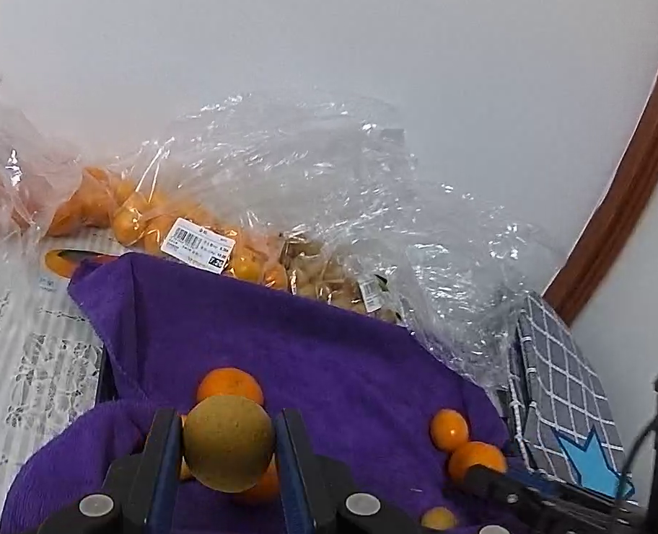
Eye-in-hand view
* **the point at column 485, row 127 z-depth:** 54.8 centimetres
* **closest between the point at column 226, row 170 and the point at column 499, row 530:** the point at column 499, row 530
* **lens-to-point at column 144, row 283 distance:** 29.4 centimetres
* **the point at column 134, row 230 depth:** 36.3 centimetres
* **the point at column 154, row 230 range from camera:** 36.9 centimetres
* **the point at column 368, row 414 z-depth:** 33.3 centimetres
